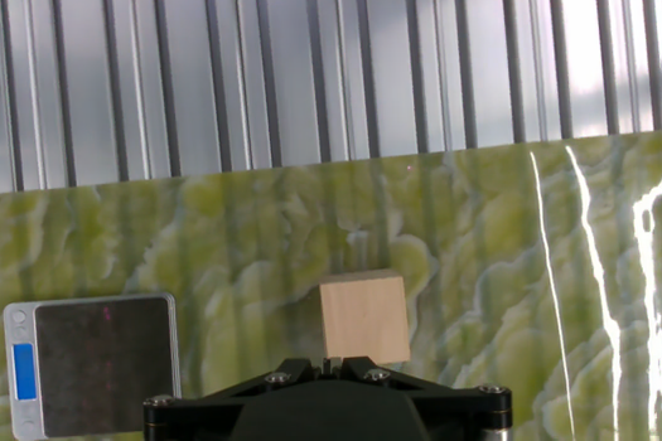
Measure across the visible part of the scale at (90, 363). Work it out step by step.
Physical size ≈ 12.6 cm
Edges: (8, 373), (177, 359)
Size in pixels = √((177 − 8)² + (373 − 359)²) = 170 px
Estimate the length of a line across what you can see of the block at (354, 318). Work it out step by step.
Physical size ≈ 5.9 cm
Edges: (323, 322), (406, 314)
Size in pixels = √((406 − 323)² + (322 − 314)²) = 83 px
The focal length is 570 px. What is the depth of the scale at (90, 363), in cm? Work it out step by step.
Depth = focal length × physical size / size in pixels = 570 × 12.6 / 170 = 42.2 cm
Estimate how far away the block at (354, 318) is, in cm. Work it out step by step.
Depth = focal length × physical size / size in pixels = 570 × 5.9 / 83 = 40.5 cm
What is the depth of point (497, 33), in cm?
46.7
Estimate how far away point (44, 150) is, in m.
0.444
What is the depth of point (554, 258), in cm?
47.0
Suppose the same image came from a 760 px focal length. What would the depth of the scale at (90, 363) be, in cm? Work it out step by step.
Depth = focal length × physical size / size in pixels = 760 × 12.6 / 170 = 56.3 cm
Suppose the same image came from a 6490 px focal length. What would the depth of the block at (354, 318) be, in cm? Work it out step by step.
Depth = focal length × physical size / size in pixels = 6490 × 5.9 / 83 = 461.3 cm
